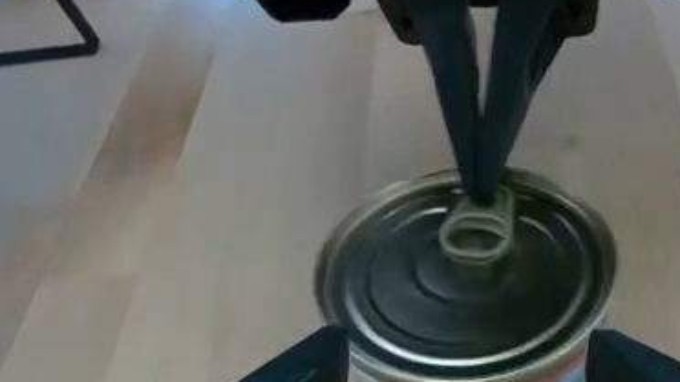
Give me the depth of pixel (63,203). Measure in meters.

It's roughly 0.300 m from the lens.

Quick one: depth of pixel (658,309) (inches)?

Somewhere near 7.3 in.

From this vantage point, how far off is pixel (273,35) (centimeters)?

Depth: 35.0 cm.

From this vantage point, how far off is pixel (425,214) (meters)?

Roughly 0.183 m from the viewpoint.

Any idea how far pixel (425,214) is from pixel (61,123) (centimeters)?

The distance is about 24.1 cm.

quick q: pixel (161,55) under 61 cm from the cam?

yes

